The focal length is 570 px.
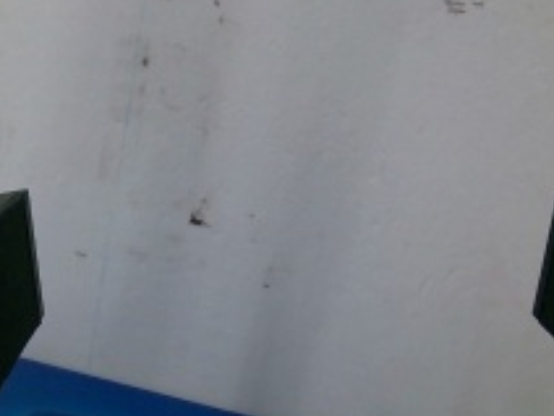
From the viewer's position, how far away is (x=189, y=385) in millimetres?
265

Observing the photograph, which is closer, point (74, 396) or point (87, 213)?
point (74, 396)

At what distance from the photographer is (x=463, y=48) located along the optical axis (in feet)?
0.813

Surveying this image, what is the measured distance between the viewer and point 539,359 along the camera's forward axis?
25.2 cm

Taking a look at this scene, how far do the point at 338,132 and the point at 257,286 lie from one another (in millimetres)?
78

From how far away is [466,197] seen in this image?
0.251 metres

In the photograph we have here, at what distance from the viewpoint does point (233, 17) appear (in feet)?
0.833

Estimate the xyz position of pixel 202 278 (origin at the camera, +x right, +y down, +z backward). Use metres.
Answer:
(-0.035, 0.033, -0.262)

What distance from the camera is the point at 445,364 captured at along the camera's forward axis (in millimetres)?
255

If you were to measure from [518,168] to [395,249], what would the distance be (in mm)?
62

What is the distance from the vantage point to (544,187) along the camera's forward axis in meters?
0.248

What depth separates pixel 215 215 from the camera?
260 mm

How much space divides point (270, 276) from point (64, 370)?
4.37 inches

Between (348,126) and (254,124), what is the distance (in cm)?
4.2

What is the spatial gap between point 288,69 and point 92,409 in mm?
169

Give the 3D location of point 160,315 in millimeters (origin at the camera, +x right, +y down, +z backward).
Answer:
(-55, 50, -265)

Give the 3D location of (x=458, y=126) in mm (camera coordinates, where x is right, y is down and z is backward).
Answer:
(77, -35, -250)

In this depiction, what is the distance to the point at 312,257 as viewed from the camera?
25.7cm

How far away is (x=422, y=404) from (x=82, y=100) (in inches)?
8.19

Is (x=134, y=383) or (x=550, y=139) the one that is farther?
(x=134, y=383)
